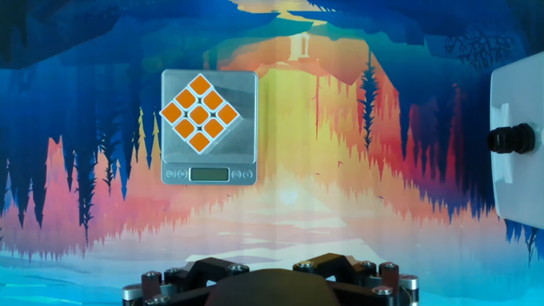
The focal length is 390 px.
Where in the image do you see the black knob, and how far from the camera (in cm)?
(511, 138), 36.6 cm

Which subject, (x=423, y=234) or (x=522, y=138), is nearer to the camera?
(x=522, y=138)

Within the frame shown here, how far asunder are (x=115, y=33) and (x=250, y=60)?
0.156 m

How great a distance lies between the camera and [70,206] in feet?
1.479

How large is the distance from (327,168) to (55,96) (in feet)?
1.051

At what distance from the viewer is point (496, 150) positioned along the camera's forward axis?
1.230ft

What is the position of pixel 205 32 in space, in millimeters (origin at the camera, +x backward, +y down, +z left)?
(-450, -137, 76)

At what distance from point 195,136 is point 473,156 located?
0.313 m

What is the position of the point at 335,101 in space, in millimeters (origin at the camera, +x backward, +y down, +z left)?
(-452, -59, -73)

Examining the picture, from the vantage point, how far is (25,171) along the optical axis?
1.476 ft

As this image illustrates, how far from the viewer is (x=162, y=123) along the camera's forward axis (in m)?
0.439

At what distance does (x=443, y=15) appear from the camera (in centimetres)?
45.1

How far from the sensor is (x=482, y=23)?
0.451 meters

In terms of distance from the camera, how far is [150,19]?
44.9 centimetres

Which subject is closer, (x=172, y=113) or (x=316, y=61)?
(x=172, y=113)

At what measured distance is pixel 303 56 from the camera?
0.451 meters

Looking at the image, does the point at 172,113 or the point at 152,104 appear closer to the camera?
the point at 172,113

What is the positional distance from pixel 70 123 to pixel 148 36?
5.21 inches
